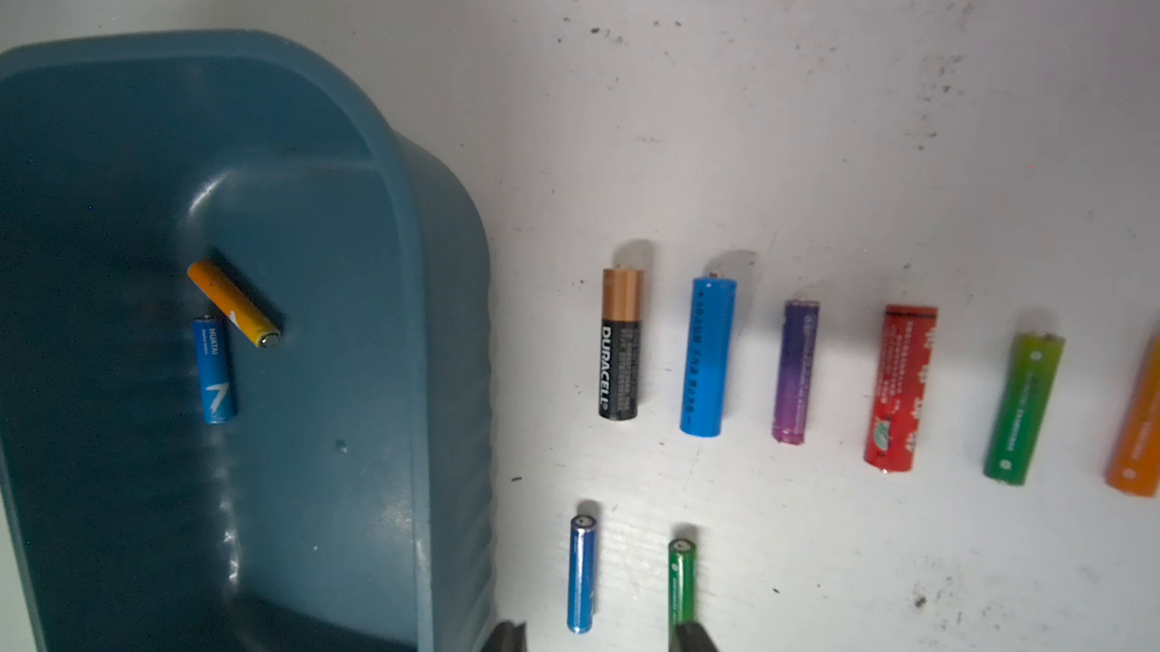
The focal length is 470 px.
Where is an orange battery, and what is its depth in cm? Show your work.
Position in the image: (231, 305)
Endpoints: (194, 264), (272, 342)
Size in pixels = √((272 − 194)² + (342 − 264)²) = 110 px
Actual size ≈ 4.3 cm
Depth = focal length × actual size / size in pixels = 470 × 4.3 / 110 = 18.4 cm
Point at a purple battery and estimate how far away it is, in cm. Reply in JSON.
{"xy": [798, 371], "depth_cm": 15.0}
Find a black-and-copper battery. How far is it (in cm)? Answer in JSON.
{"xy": [621, 344], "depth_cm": 15.7}
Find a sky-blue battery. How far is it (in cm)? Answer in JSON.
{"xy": [706, 357], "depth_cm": 15.2}
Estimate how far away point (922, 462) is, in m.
0.154
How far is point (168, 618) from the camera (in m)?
0.213
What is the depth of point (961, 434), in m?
0.150
